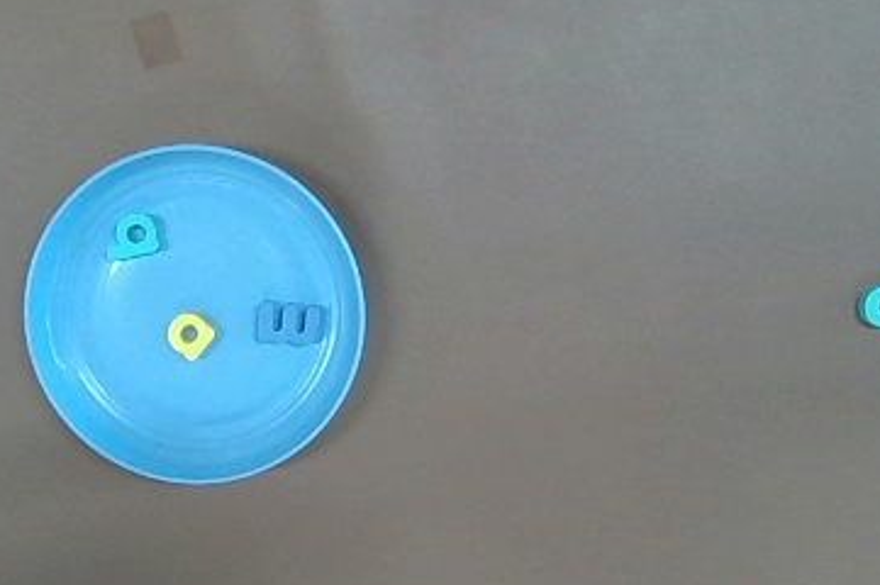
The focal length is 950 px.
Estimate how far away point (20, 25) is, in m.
0.552
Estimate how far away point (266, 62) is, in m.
0.552
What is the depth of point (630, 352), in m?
0.568
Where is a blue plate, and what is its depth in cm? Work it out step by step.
Position in the image: (113, 388)
Edges: (25, 314), (366, 314)
Apparent size = 366 − 25 = 341 px
Actual size ≈ 19.8 cm
Depth = focal length × actual size ÷ apparent size = 950 × 19.8 ÷ 341 = 55.2 cm
